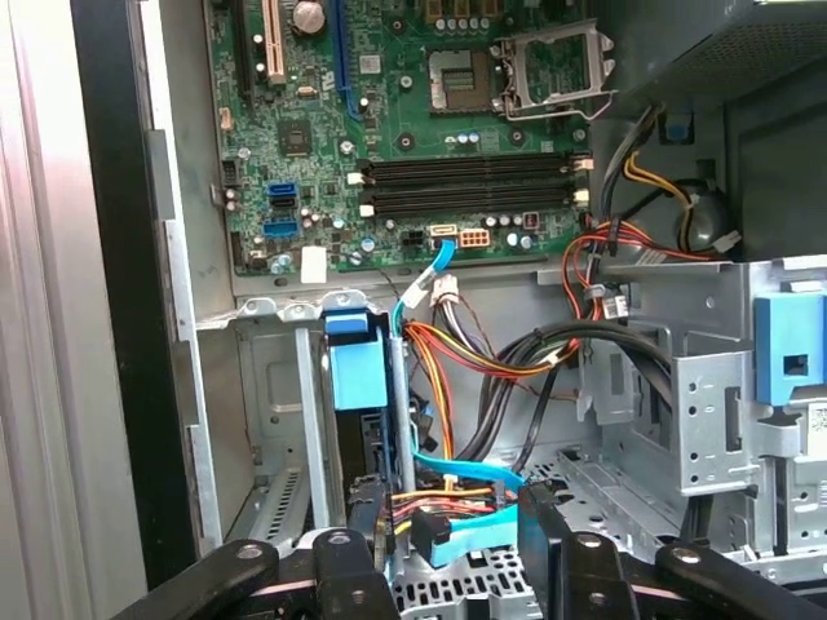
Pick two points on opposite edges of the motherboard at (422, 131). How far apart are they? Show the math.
Actual span ~ 24.8 cm
Edge pixels: (220, 143), (586, 123)
Span in pixels = sqrt((586 - 220)**2 + (143 - 123)**2) = 367 px
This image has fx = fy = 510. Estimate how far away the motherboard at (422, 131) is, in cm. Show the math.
Depth = focal length * actual span / span in pixels = 510 * 24.8 / 367 = 34.5 cm
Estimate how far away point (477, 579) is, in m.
0.228
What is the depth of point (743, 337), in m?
0.224
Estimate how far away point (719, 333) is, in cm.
24.0
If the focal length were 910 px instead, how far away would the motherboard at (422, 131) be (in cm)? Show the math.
Depth = focal length * actual span / span in pixels = 910 * 24.8 / 367 = 61.5 cm
